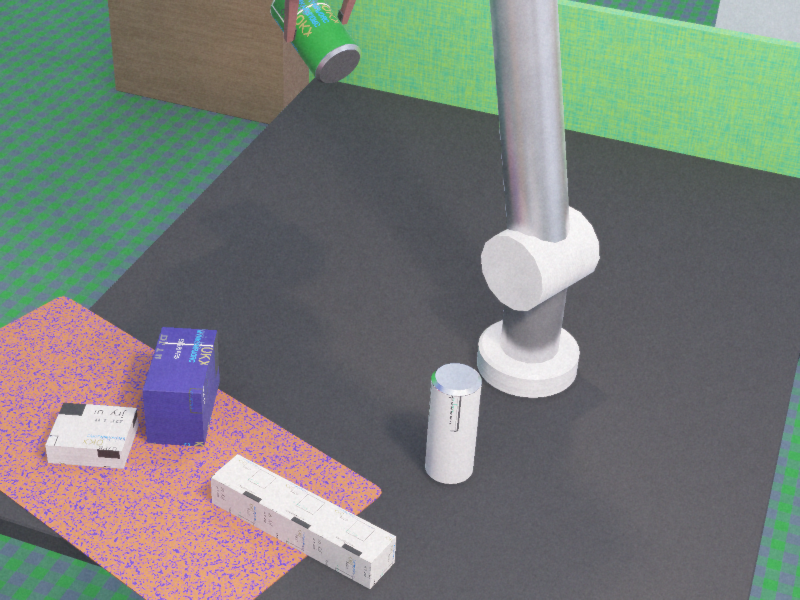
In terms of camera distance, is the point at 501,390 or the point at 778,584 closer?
the point at 501,390

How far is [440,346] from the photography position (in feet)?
5.44

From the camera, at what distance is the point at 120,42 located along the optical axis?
402.9cm

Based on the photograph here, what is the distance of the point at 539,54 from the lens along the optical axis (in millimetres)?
1391

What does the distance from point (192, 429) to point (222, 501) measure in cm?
10.7

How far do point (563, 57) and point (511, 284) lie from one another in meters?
0.67

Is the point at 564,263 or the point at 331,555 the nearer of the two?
the point at 331,555

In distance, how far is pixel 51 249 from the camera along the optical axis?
3.42 m

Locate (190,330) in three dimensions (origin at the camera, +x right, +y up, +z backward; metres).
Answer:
(-0.241, -0.035, -1.530)

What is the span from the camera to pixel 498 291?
1533 mm

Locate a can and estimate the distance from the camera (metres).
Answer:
(321, 40), 1.628 metres

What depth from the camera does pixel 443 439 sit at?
141.6 centimetres

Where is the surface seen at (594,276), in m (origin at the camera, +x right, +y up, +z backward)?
(0.263, 0.032, -1.797)

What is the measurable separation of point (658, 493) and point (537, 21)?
0.53 meters

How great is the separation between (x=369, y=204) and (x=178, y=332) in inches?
18.94

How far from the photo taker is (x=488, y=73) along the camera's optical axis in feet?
6.98

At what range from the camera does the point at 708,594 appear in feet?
4.41

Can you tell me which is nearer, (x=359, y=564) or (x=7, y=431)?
(x=359, y=564)
